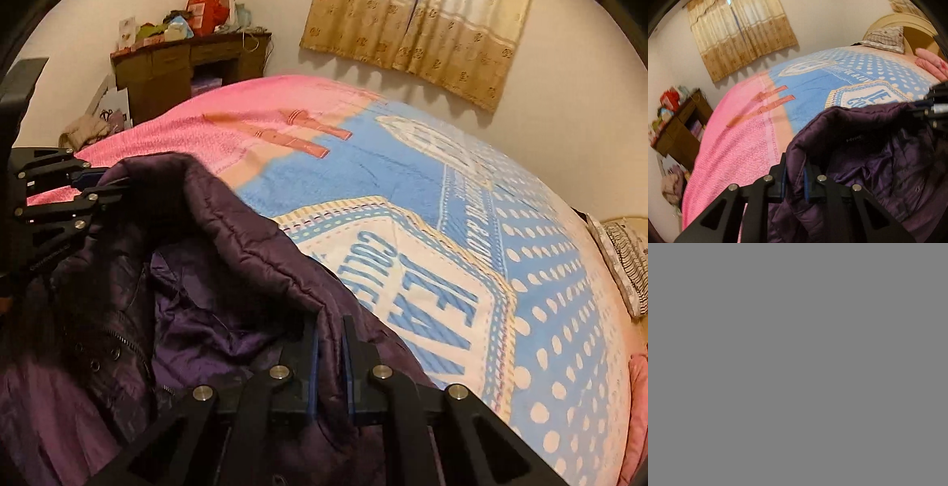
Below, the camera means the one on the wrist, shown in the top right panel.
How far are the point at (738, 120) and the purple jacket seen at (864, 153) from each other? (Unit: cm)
I get 38 cm.
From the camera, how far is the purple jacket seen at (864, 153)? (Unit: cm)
I'd say 15 cm.
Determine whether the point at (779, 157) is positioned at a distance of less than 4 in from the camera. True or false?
false
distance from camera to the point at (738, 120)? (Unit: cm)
37 cm.
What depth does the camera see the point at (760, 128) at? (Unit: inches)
Its depth is about 12 in.
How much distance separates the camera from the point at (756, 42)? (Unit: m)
The camera is 1.24 m from the point at (756, 42).
